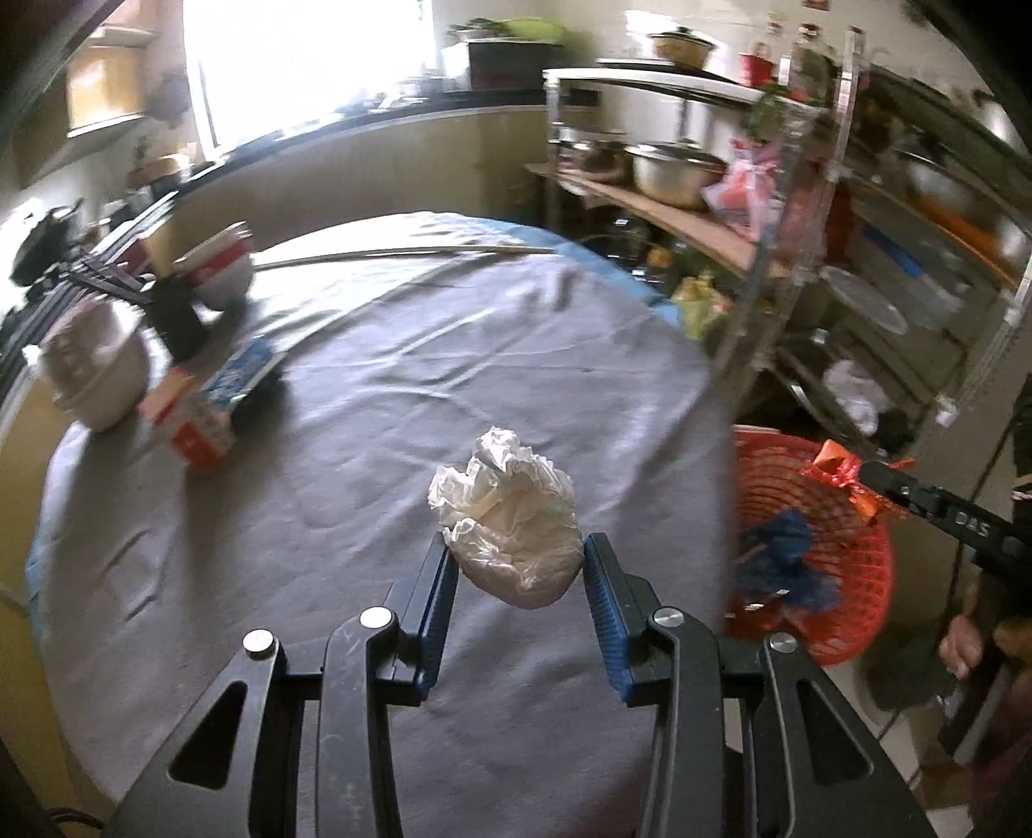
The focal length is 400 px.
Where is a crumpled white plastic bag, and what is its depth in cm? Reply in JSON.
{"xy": [509, 522], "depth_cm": 10.8}
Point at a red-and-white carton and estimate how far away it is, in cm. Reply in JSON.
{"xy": [193, 425], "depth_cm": 24.1}
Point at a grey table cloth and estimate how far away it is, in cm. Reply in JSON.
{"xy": [387, 400], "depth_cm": 31.5}
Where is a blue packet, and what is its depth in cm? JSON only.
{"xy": [241, 373], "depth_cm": 29.0}
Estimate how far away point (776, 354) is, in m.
0.572
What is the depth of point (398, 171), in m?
1.173
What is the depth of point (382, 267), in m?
0.464
